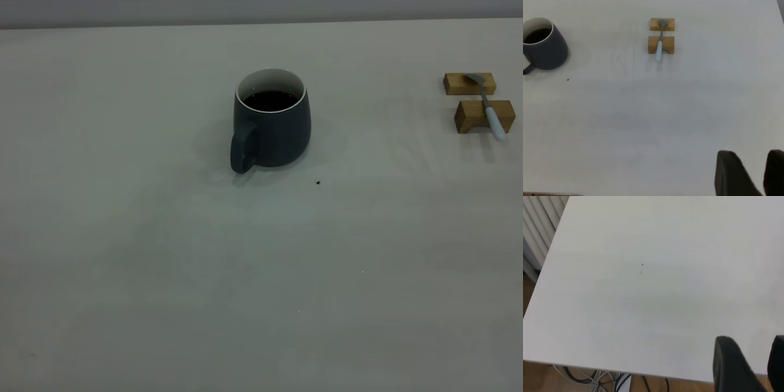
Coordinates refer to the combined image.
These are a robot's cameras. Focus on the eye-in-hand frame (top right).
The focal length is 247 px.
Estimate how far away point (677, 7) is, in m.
0.669
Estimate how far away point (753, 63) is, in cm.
57.3
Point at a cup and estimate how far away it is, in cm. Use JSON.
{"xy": [547, 49], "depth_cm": 52.4}
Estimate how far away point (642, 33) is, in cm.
62.5
